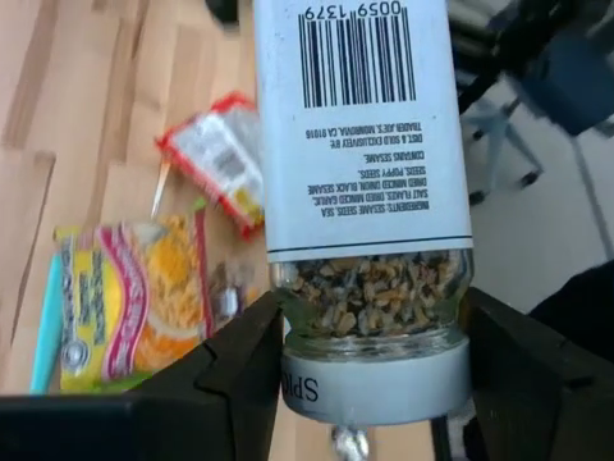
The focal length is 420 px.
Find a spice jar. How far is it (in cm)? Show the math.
Location: (370, 254)
Endpoints: (266, 215), (467, 204)
Size in pixels = sqrt((467 - 266)**2 + (215 - 204)**2) = 201 px
True size ~ 4.0 cm
Depth = focal length * true size / size in pixels = 420 * 4.0 / 201 = 8.4 cm
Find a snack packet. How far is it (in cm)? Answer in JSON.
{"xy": [137, 318], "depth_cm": 30.5}
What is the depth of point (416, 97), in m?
0.083
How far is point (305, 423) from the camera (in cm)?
36.5
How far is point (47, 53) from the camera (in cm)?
40.4
